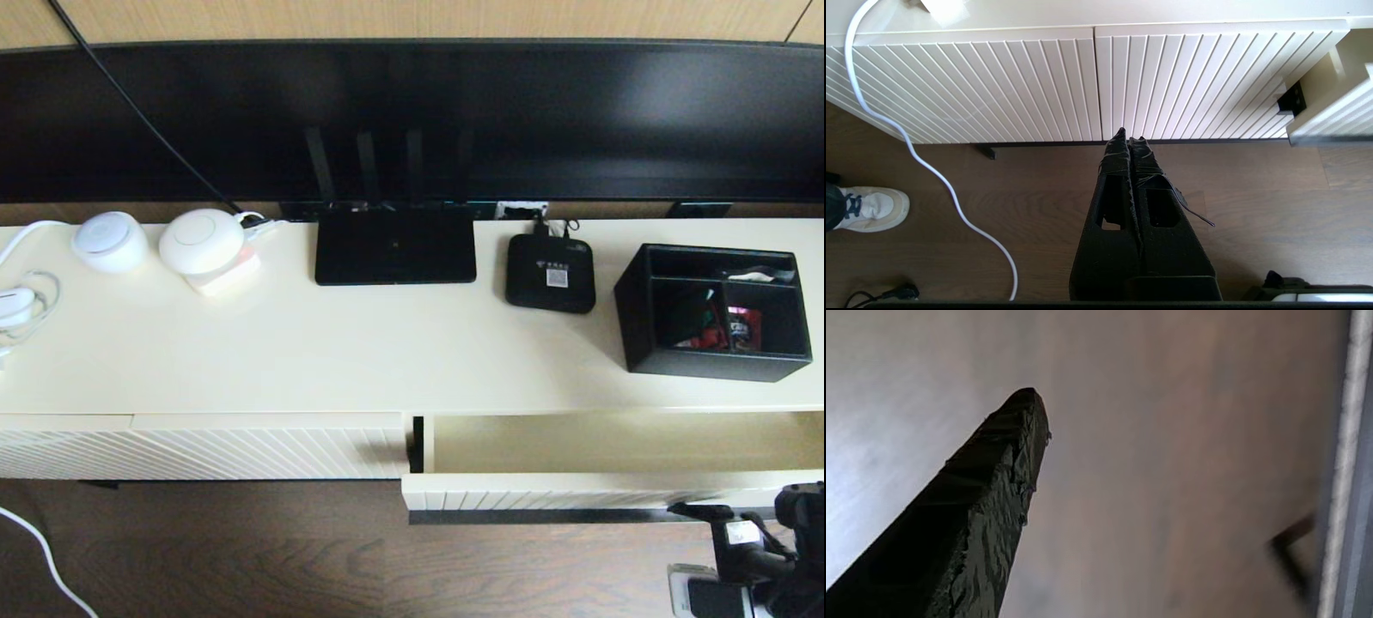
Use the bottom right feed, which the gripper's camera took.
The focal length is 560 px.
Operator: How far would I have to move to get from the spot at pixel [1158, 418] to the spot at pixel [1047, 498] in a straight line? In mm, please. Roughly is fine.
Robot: around 111 mm
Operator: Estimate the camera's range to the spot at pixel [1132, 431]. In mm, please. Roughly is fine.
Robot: around 452 mm
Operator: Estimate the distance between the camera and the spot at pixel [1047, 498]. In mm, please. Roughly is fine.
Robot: around 472 mm
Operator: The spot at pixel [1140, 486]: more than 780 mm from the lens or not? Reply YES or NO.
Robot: NO
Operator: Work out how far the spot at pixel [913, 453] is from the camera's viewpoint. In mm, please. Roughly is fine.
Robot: around 446 mm
